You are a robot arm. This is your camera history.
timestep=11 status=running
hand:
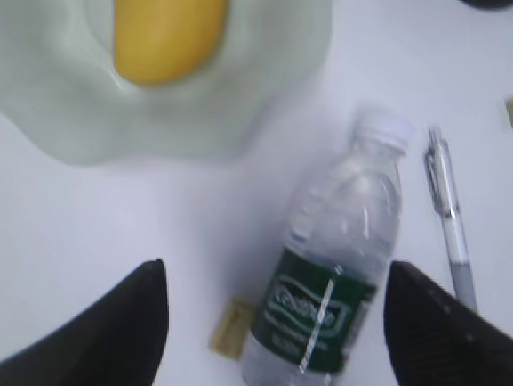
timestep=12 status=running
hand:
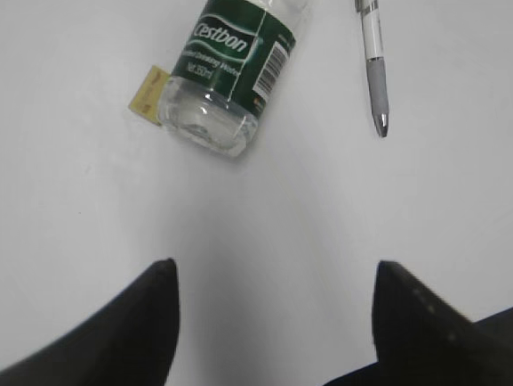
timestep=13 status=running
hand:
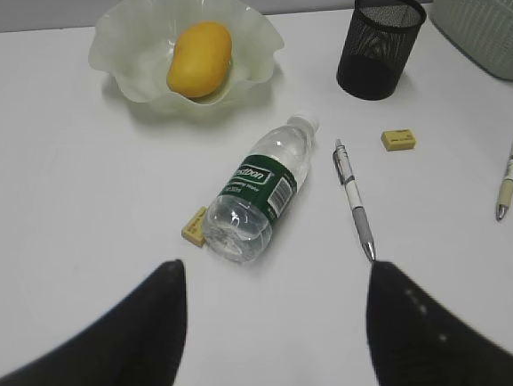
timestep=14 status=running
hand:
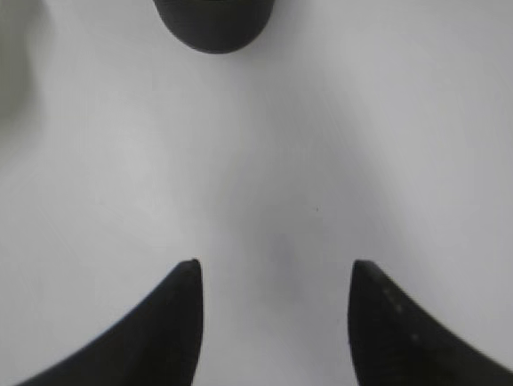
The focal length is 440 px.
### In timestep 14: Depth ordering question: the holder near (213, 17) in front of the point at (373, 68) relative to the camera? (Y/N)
Y.

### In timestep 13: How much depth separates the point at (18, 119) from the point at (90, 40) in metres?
About 0.098 meters.

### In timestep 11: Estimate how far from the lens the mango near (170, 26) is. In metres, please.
About 0.230 meters.

